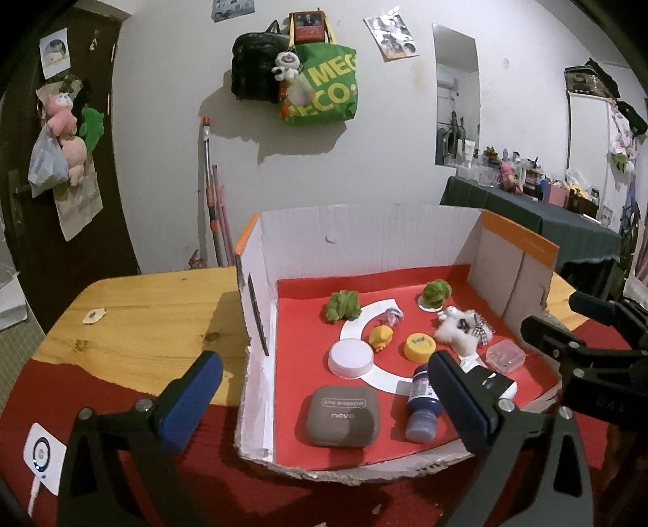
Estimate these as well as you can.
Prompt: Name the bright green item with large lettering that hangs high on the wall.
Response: A tote bag

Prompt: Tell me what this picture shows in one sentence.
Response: Black robot grippers with blue pads surround an open cardboard box with a red base holding small toys, containers and a bottle, on a table in a room with bags hanging on a white wall.

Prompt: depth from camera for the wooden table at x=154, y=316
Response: 265 millimetres

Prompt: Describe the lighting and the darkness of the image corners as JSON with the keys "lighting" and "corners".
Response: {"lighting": "bright indoor light", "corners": "dark at the top"}

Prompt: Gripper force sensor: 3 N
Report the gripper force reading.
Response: 3 N

